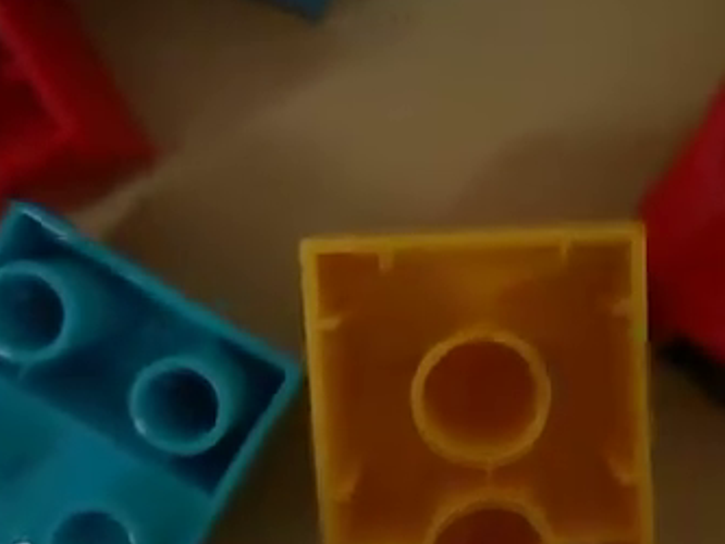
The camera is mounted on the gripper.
Is the point at (686, 164) less than 0.1 metres from the camera?
yes
I want to know how far the point at (686, 164) is from the point at (488, 318).
roughly 0.026 metres
How far away from the viewer does the point at (488, 318) sit?
I'd say 0.085 metres.
